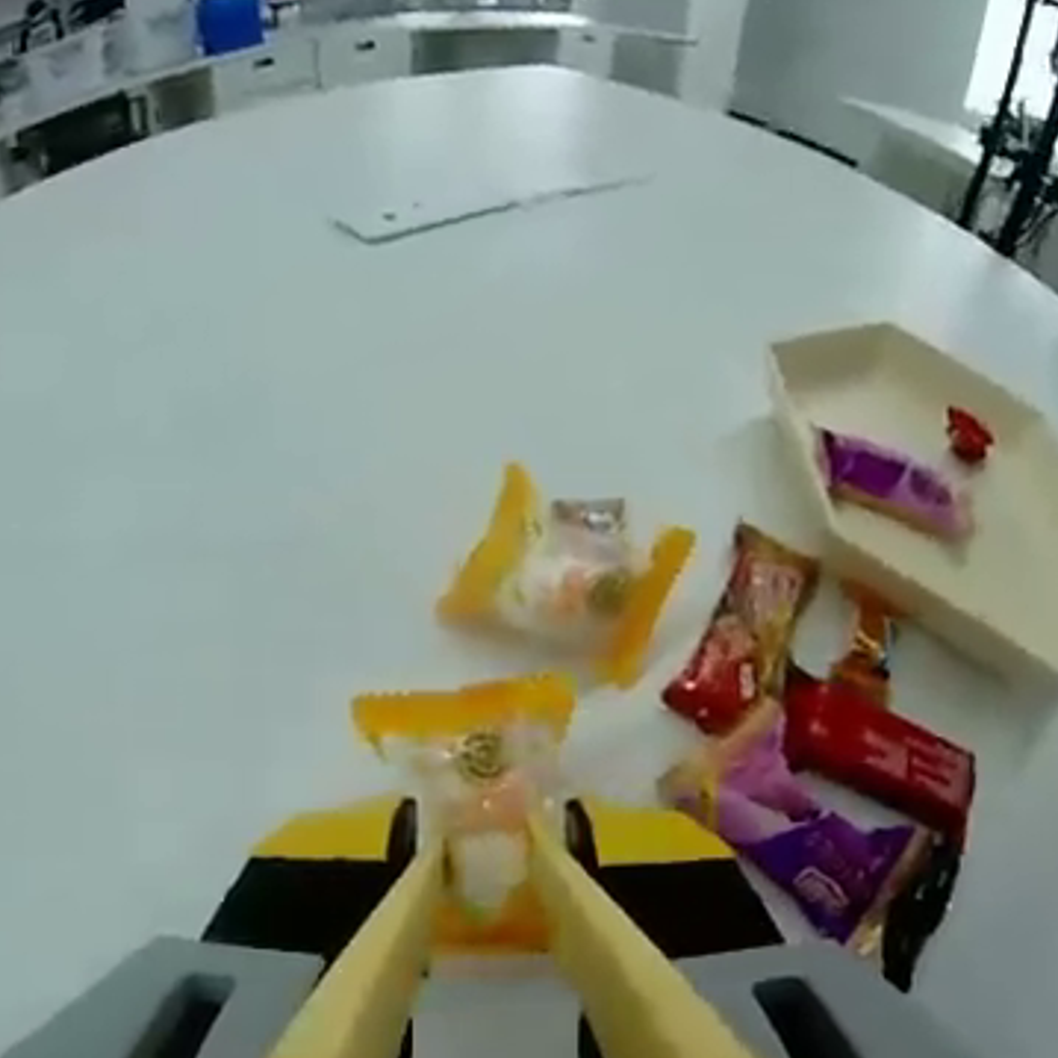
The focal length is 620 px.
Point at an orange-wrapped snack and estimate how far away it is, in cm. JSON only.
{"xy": [555, 570], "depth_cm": 17.5}
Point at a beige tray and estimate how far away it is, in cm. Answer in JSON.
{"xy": [1021, 596], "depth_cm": 20.5}
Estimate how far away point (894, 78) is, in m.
2.707
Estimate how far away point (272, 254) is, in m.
0.371
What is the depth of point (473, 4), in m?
3.185
